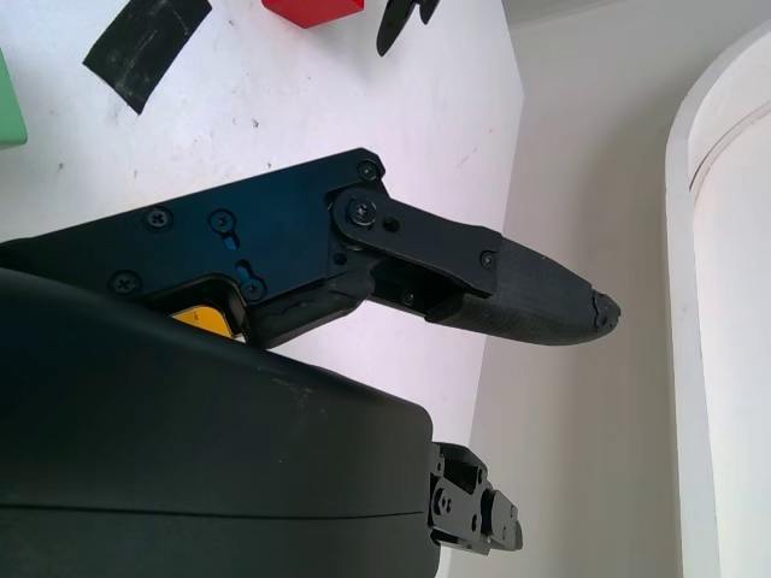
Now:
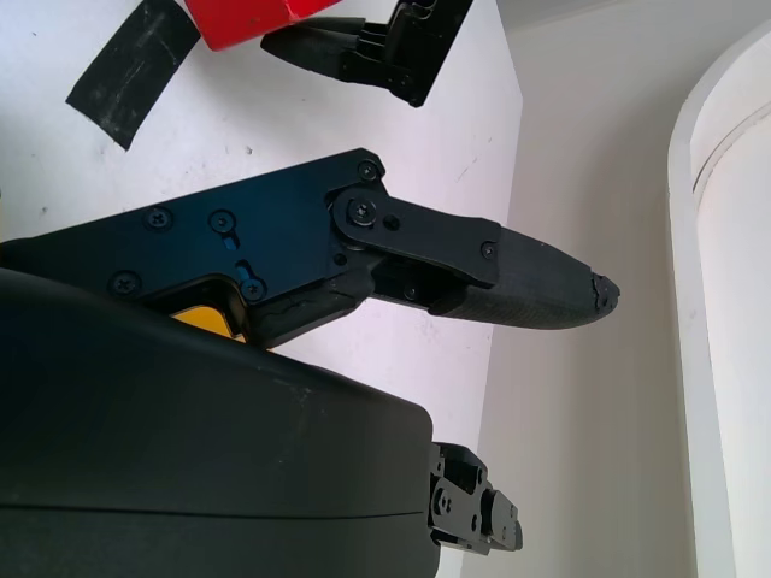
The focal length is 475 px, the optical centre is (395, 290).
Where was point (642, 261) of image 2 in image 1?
[638, 256]
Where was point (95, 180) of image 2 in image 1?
[109, 140]
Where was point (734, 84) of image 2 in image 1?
[733, 84]
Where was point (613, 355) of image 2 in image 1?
[607, 347]
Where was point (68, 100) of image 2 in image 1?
[84, 62]
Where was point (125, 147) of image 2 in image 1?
[138, 111]
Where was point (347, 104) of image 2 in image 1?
[352, 85]
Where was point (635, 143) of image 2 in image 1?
[634, 140]
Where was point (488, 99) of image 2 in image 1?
[490, 91]
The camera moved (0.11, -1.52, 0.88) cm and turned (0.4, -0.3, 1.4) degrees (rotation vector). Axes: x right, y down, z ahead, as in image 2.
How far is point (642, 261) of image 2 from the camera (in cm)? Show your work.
In image 1: (638, 256)
Lens distortion: small
Without the rotation = (638, 256) rotated by (-0.4, 0.3, -1.4) degrees = (640, 253)
Shift in y = 253 - 261 = -8 px, too small to triangulate
Depth by eye ≈ 82.0 cm
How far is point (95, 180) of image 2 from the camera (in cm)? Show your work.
In image 1: (109, 140)
Lens distortion: small
Without the rotation = (109, 140) rotated by (-0.4, 0.3, -1.4) degrees = (109, 151)
Shift in y = 151 - 180 = -29 px
Pixels from centre = 151 - 290 = -139 px
Depth = (focal length · move down - pixels from centre · move ahead) / shift = (475 · (-1.52) - (-139) · 0.88) / (-29) = (-722 - (-122.32)) / (-29) = -599.68 / (-29) = 20.7 cm
